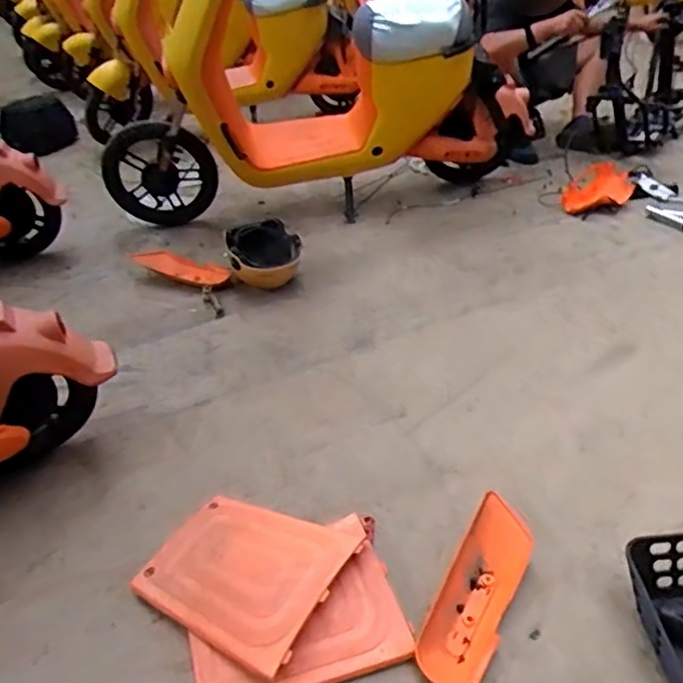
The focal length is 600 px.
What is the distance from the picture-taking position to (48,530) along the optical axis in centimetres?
116.9

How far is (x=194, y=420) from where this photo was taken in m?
1.352

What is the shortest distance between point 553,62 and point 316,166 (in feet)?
3.922

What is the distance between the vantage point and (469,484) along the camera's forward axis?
1.218 m

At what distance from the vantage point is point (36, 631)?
1002mm

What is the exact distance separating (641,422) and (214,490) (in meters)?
0.930

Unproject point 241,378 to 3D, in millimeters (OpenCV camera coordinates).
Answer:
(-253, 93, 1535)

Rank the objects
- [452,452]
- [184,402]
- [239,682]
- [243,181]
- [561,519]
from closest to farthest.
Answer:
1. [239,682]
2. [561,519]
3. [452,452]
4. [184,402]
5. [243,181]

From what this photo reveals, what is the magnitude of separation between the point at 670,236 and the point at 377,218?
3.214 feet

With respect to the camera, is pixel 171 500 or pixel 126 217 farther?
pixel 126 217

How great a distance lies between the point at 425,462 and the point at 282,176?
136.9 cm

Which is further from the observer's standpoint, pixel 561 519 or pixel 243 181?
pixel 243 181

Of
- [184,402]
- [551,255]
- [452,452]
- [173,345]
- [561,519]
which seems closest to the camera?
[561,519]

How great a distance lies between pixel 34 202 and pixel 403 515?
163.0 centimetres

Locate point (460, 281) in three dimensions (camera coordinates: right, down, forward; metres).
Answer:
(0.364, -0.183, 1.852)

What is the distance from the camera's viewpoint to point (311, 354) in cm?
160.0

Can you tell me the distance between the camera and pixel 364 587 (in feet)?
3.325

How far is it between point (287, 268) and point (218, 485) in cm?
74.7

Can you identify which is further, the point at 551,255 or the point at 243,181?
the point at 243,181

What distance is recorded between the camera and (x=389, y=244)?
2043 mm

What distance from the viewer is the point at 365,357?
1.566 metres

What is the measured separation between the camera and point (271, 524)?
3.669ft

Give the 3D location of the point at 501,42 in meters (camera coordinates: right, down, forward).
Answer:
(0.567, -1.061, 2.142)
